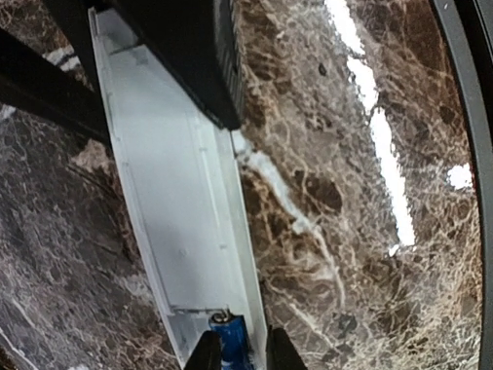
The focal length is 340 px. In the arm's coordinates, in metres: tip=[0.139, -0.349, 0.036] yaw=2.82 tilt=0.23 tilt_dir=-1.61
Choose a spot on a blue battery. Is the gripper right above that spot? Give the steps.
Blue battery: at (229, 325)
Going straight down, the gripper lands at: (249, 301)
Gap right in the image ~ -0.005 m
Gap up in the image ~ 0.009 m, ignoring height (the point only appears below the landing spot because of the viewpoint)
Image right, in the arm's axes = (cos(yaw), sin(yaw)) = (cos(2.82), sin(2.82)) = (-0.949, 0.316)
Image up, in the arm's axes = (-sin(yaw), cos(yaw)) = (-0.316, -0.949)
Move = gap right * image right + gap up * image up = -0.005 * (-0.949, 0.316) + 0.009 * (-0.316, -0.949) = (0.002, -0.010) m
Target = tip + move = (0.139, -0.349) + (0.002, -0.010) = (0.141, -0.359) m
Distance to move = sqrt(0.002**2 + (-0.010)**2) = 0.010 m
Lined up (within 0.02 m)? 0.010 < 0.02, so yes
